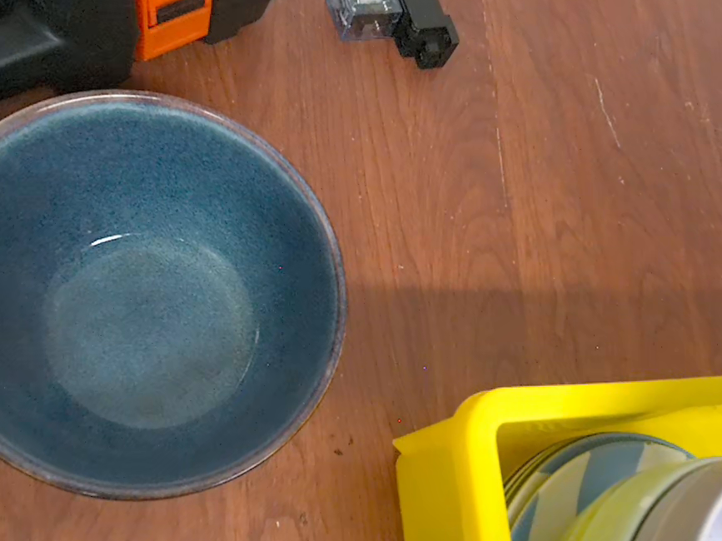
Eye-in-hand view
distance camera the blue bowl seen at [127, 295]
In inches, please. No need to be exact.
about 10 inches
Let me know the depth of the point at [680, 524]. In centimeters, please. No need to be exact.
about 17 centimeters
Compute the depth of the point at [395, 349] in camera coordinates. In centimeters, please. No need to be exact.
about 30 centimeters
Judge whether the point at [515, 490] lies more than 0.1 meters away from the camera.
yes
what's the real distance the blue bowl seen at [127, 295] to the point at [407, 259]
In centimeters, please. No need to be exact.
about 15 centimeters
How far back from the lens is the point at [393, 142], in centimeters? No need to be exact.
about 35 centimeters
